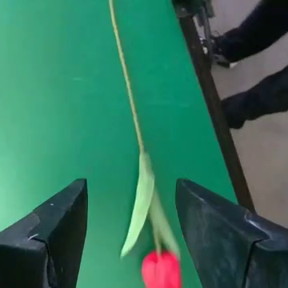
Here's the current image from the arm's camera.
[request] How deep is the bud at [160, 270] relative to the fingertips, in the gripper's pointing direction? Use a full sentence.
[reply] The along-axis distance from the fingertips to the bud at [160, 270] works out to 10.2cm.
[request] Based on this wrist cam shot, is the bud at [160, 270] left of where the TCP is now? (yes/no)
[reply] No
